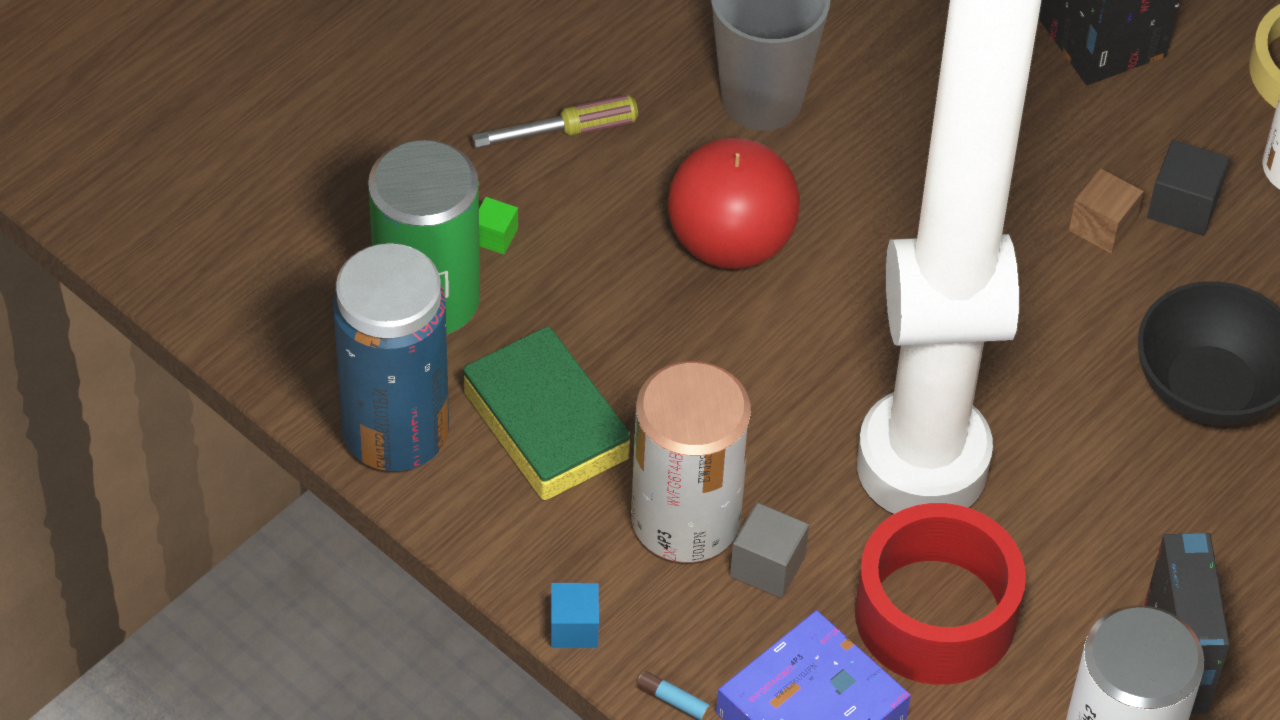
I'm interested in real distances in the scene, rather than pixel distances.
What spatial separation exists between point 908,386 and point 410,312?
0.293 meters

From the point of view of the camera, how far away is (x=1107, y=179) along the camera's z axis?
7.347 ft

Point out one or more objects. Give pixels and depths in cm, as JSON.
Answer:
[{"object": "block", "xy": [1105, 210], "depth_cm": 222.4}]

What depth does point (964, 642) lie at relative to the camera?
6.619 feet

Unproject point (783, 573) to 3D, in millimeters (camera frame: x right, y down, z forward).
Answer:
(84, 125, 2063)

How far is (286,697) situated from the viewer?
298.3 centimetres

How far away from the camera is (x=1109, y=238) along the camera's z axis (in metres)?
2.235

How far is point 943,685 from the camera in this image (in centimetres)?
205.4

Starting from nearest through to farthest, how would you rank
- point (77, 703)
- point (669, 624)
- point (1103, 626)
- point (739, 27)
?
point (1103, 626) < point (669, 624) < point (739, 27) < point (77, 703)

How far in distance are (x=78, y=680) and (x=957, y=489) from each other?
3.707ft

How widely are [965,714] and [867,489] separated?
0.526 feet

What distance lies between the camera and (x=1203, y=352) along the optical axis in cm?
219.5

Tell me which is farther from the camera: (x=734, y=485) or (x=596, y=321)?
(x=596, y=321)

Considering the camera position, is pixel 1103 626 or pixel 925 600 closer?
pixel 1103 626

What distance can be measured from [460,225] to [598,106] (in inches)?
8.17

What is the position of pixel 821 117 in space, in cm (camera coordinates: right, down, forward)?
(11.9, -15.9, 230.4)

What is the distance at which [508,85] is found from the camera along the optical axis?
2313 millimetres

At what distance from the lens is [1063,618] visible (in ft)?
6.834
